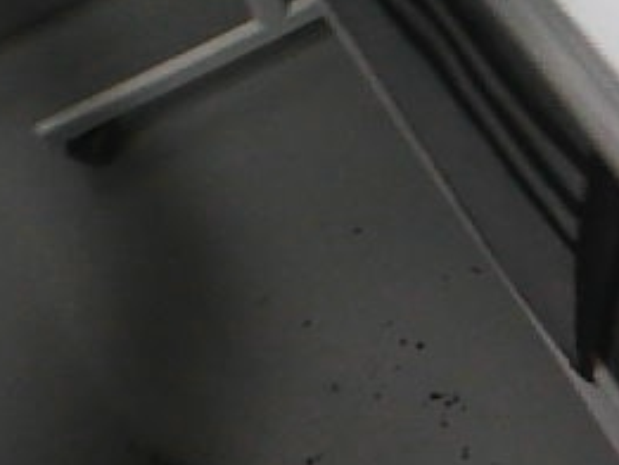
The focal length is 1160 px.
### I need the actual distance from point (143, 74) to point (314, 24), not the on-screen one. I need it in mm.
201 millimetres

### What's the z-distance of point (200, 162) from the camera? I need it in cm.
132.1 centimetres

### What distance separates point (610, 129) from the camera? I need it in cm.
31.7 centimetres

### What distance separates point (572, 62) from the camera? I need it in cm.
32.7 centimetres

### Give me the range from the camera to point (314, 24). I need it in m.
1.330 metres

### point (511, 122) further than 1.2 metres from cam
no

